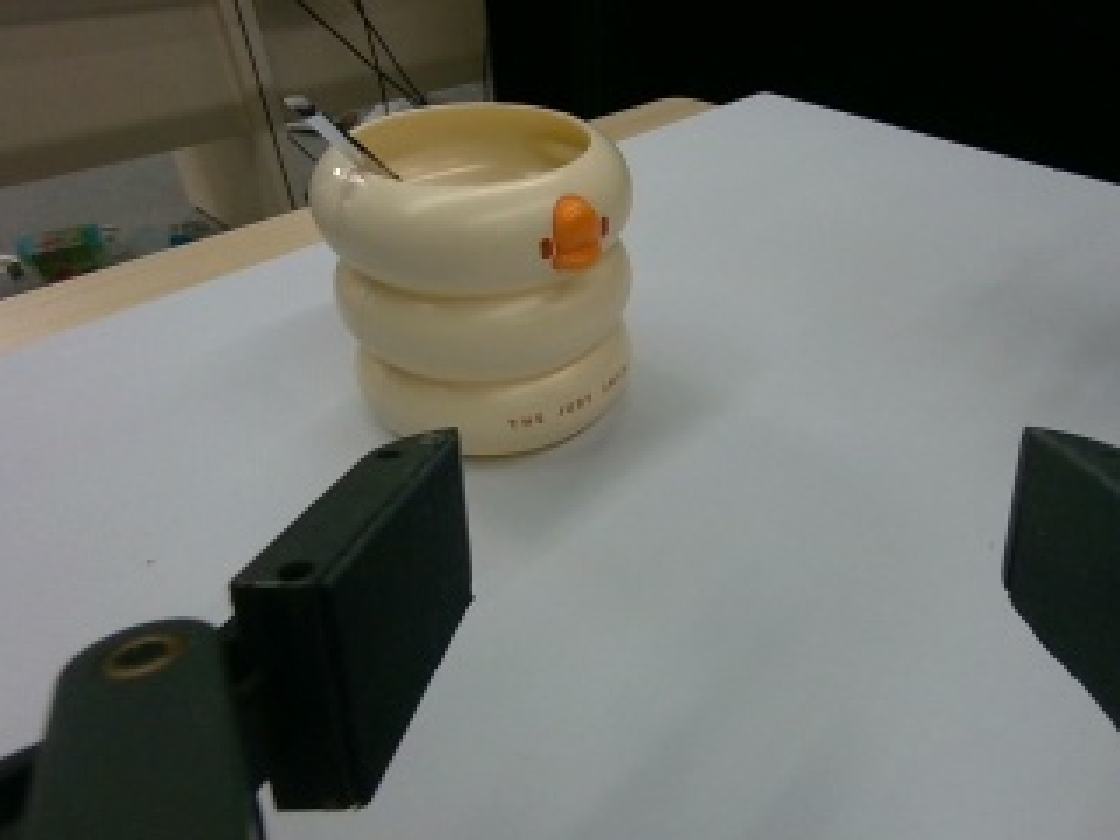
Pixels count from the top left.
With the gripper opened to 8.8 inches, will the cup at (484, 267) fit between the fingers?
Yes
